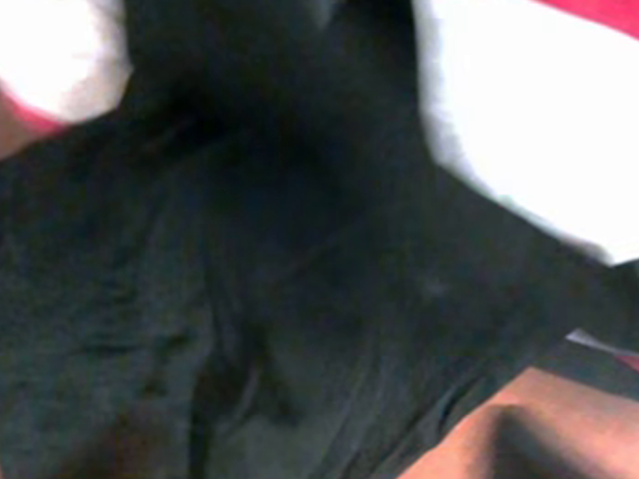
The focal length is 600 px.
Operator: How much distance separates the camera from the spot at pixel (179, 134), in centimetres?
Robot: Maybe 39 cm.
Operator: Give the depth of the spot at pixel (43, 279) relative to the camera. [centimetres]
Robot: The spot at pixel (43, 279) sits about 42 cm away.
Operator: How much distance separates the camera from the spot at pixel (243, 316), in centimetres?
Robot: Approximately 38 cm.
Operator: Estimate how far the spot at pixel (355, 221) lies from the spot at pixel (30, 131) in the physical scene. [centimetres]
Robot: Just about 25 cm.
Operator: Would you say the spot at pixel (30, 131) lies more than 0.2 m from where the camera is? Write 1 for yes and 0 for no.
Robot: 1
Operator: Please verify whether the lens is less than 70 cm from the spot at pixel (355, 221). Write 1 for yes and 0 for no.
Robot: 1
